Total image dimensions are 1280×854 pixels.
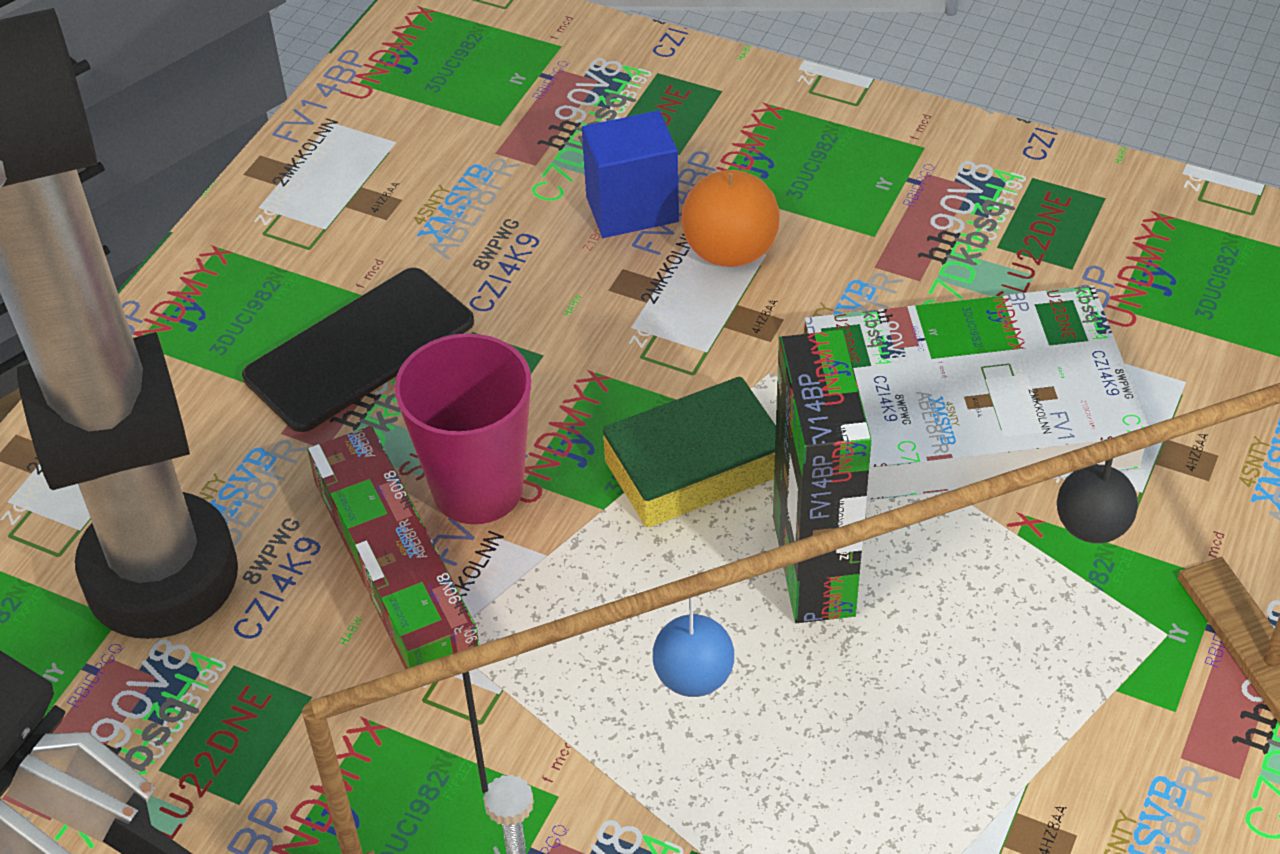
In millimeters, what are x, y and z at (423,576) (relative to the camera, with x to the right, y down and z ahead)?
(-133, 92, 1241)

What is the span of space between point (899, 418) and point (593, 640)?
250 mm

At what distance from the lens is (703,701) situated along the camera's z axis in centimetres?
122.0

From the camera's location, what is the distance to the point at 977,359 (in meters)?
1.350

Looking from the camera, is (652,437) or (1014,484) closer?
(1014,484)

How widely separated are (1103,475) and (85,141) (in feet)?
1.675

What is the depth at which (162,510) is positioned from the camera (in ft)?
3.974

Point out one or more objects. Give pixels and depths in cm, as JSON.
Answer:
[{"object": "book", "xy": [985, 386], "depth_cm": 133.4}, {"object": "cup", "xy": [467, 401], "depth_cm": 131.8}]

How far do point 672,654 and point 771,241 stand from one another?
21.33 inches

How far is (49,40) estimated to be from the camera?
0.914 metres

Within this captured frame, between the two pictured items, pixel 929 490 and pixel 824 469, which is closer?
pixel 824 469

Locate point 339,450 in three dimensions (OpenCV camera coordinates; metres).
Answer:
(-0.194, 0.015, 1.310)

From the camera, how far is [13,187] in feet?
3.115

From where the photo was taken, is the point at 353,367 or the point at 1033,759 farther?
the point at 353,367

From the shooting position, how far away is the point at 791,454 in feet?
3.881

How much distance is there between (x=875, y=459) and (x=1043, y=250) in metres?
0.266

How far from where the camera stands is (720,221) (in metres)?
1.417

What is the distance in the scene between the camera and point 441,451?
124.8cm
